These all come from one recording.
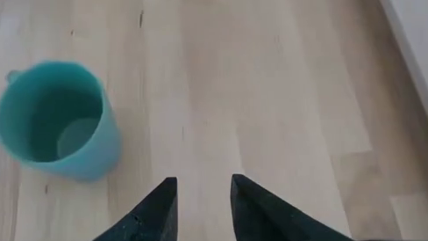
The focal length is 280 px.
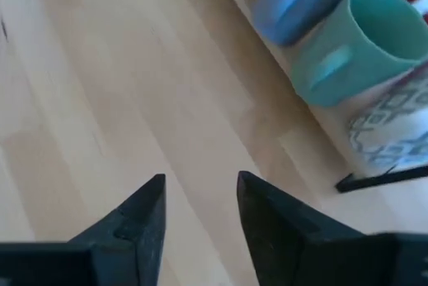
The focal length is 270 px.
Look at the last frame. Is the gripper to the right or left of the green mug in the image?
left
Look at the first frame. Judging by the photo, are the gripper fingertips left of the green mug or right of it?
right
